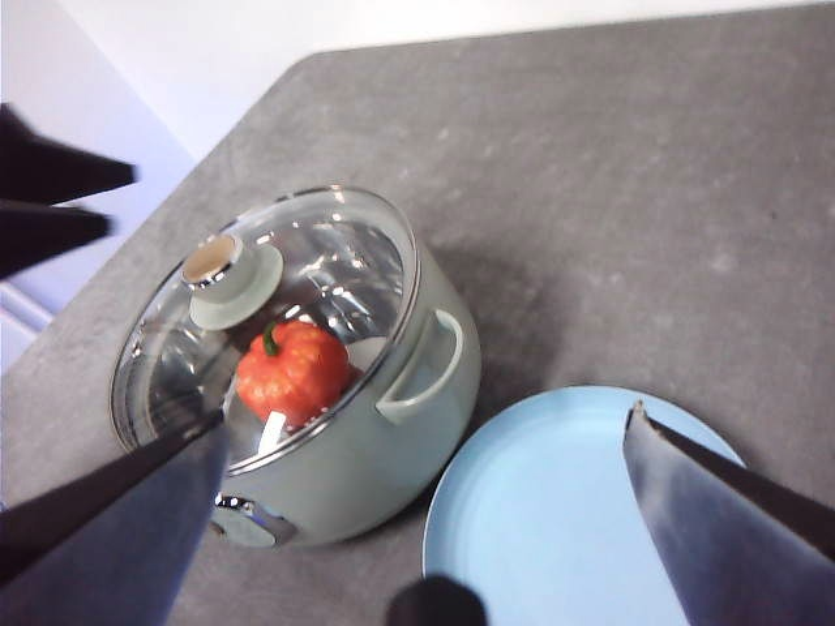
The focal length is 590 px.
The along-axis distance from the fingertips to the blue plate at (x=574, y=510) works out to eighteen centimetres.
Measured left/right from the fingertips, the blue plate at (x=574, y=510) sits nine centimetres right.
